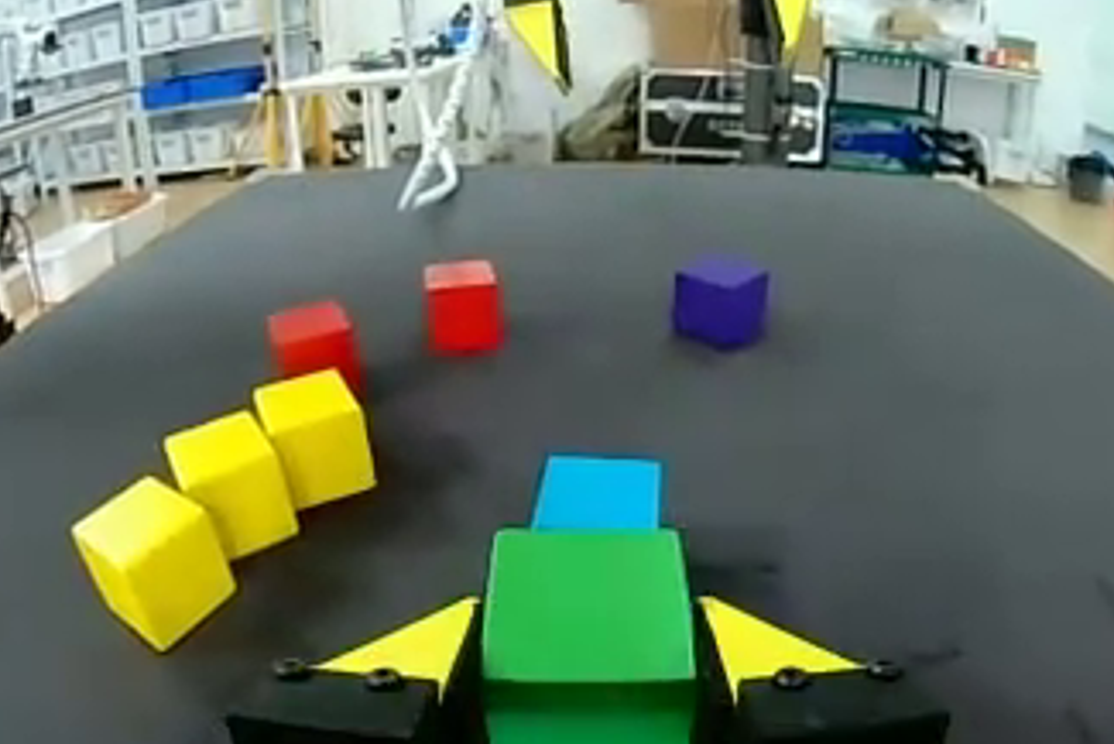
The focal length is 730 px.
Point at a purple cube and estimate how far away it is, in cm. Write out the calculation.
Location: (718, 310)
Endpoints: (676, 303), (766, 303)
Size in pixels = 766 - 676 = 90 px
Actual size ~ 4.0 cm
Distance from the camera = focal length * actual size / size in pixels = 730 * 4.0 / 90 = 32.4 cm
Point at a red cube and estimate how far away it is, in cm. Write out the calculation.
Location: (461, 286)
Endpoints: (464, 262), (464, 351)
Size in pixels = 351 - 262 = 89 px
Actual size ~ 3.9 cm
Distance from the camera = focal length * actual size / size in pixels = 730 * 3.9 / 89 = 32.0 cm
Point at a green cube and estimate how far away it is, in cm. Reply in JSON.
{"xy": [587, 608], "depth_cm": 9.6}
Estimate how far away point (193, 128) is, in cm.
394.9
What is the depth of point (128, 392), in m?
0.269
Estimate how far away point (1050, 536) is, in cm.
19.4
